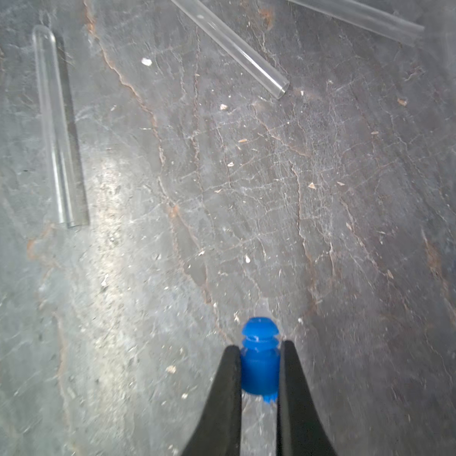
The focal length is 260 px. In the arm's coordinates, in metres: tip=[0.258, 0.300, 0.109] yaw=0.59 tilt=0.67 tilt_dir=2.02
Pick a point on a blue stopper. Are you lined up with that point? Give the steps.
Blue stopper: pixel (259, 359)
Spot straight below the gripper: (253, 366)
Offset right in the image ≈ 0.001 m
Offset up in the image ≈ 0.004 m
Image right, in the arm's axes = (cos(yaw), sin(yaw)) = (cos(0.59), sin(0.59)) = (0.831, 0.556)
Image up, in the arm's axes = (-sin(yaw), cos(yaw)) = (-0.556, 0.831)
Move = offset right · image right + offset up · image up = 0.001 · (0.831, 0.556) + 0.004 · (-0.556, 0.831) = (-0.001, 0.004) m
New position = tip + move = (0.258, 0.300) + (-0.001, 0.004) = (0.257, 0.304) m
Length of the move = √((-0.001)² + 0.004²) = 0.004 m
Lined up (within 0.02 m)? 0.004 < 0.02, so yes
